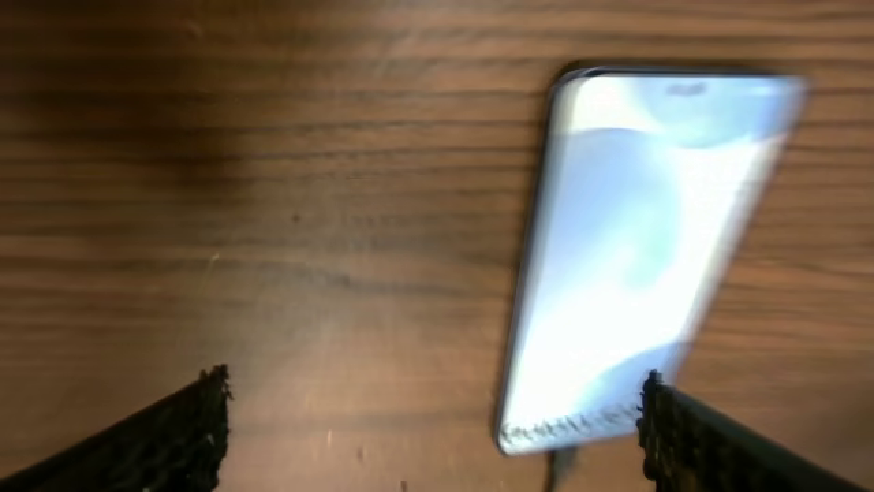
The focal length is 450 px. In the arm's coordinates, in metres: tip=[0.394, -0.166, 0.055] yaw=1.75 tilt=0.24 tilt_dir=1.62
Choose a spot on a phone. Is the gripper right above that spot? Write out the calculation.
Phone: at (665, 135)
Where the gripper would land: (394, 275)
Gap right in the picture ≈ 0.079 m
Gap up in the picture ≈ 0.044 m
Picture right, in the arm's axes = (cos(yaw), sin(yaw)) = (cos(1.75), sin(1.75)) = (-0.178, 0.984)
Picture up, in the arm's axes = (-sin(yaw), cos(yaw)) = (-0.984, -0.178)
Move = gap right × picture right + gap up × picture up = 0.079 × (-0.178, 0.984) + 0.044 × (-0.984, -0.178) = (-0.057, 0.070) m
Goal = tip + move = (0.394, -0.166) + (-0.057, 0.070) = (0.337, -0.096) m
Distance to move = √((-0.057)² + 0.070²) = 0.090 m
Lined up (within 0.02 m)? 0.090 ≥ 0.02, so no
